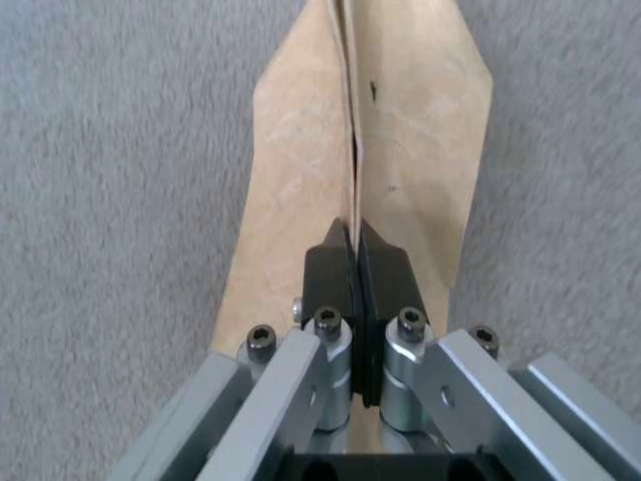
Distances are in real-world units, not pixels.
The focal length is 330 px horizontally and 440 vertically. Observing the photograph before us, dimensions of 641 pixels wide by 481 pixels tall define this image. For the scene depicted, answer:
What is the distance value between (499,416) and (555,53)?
146mm

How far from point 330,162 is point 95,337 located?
5.81 inches

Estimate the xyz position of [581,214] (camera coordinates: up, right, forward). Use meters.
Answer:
(0.009, 0.119, 0.145)

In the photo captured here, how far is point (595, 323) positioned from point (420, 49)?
0.12 metres

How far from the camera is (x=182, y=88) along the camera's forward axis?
0.581 feet

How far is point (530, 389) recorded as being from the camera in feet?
0.25

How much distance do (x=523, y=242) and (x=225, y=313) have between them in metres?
0.14

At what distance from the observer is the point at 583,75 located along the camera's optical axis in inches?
5.77

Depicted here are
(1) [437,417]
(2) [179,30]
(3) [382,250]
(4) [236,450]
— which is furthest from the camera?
(2) [179,30]

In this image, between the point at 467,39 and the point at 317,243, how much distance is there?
0.311 feet

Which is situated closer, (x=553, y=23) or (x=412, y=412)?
(x=412, y=412)

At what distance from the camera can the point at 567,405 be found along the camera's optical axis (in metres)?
0.07

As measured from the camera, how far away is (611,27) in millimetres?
147

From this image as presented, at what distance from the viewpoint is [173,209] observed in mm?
174

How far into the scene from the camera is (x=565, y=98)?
0.15 meters

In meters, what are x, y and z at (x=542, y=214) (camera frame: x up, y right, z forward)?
(0.009, 0.103, 0.148)

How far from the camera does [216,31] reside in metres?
0.17

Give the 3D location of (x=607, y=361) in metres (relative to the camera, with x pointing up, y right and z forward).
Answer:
(-0.041, 0.130, 0.144)

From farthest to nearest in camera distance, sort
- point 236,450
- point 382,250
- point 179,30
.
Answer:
point 179,30
point 382,250
point 236,450

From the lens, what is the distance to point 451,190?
14.8 centimetres

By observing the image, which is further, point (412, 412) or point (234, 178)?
point (234, 178)

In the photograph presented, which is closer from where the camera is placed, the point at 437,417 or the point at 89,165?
the point at 437,417

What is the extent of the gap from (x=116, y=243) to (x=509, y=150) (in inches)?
8.10
